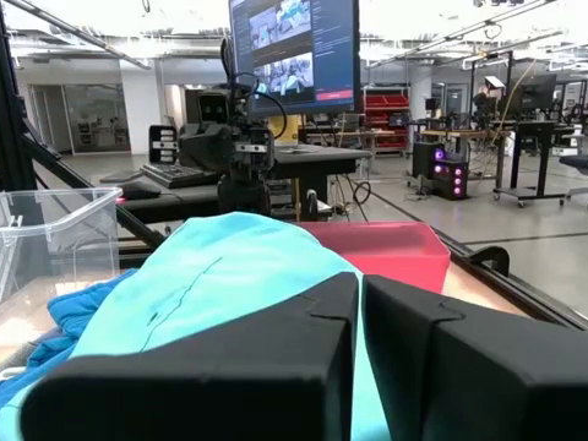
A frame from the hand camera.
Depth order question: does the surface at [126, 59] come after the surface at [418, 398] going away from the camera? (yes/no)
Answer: Yes.
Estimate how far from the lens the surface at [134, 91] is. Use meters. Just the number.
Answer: 5.31
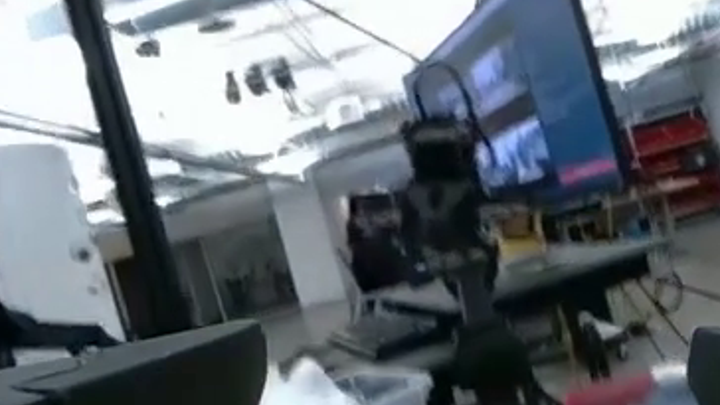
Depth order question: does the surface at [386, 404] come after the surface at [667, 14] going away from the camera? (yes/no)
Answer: No.
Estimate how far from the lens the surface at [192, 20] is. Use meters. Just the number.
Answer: 4.71
